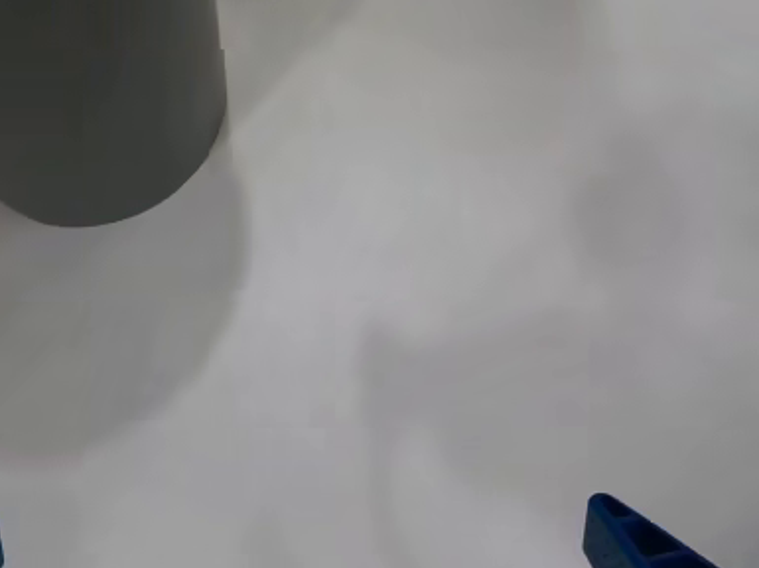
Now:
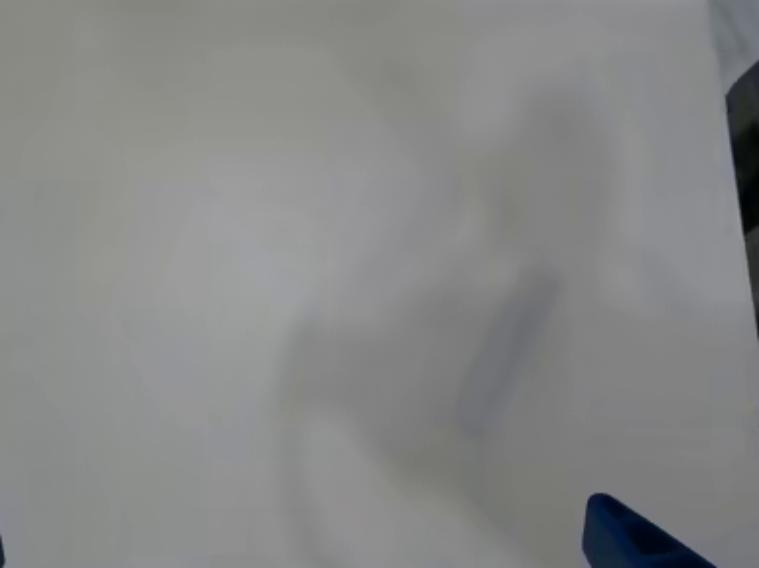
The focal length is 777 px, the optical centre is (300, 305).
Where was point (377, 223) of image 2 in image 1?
[691, 346]
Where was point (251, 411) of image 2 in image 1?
[534, 482]
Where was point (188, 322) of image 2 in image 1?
[493, 383]
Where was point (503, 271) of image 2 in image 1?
out of view
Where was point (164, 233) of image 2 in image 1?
[488, 294]
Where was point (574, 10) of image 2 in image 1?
out of view
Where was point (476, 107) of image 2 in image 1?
out of view
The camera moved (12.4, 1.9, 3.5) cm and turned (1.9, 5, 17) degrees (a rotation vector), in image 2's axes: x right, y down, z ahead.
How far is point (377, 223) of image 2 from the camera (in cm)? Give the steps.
In image 1: (691, 346)
Lens distortion: small
With the camera's turn undone = (691, 346) rotated by (-1.9, -5, -17) degrees = (609, 267)
Disparity in x = 609 - 377 = 232 px
Pixels from centre = 609 - 300 = 309 px
Depth = (focal length * move right - pixels from centre * move ahead) / disparity = (777 * 12.4 - 309 * 3.5) / 232 = (9634.8 - 1081.5) / 232 = 8553.3 / 232 = 36.9 cm
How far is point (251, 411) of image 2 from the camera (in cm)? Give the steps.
In image 1: (534, 482)
Lens distortion: small
With the camera's turn undone = (534, 482) rotated by (-1.9, -5, -17) degrees = (508, 439)
Disparity in x = 508 - 251 = 257 px
Pixels from centre = 508 - 300 = 208 px
Depth = (focal length * move right - pixels from centre * move ahead) / disparity = (777 * 12.4 - 208 * 3.5) / 257 = (9634.8 - 728) / 257 = 8906.8 / 257 = 34.7 cm
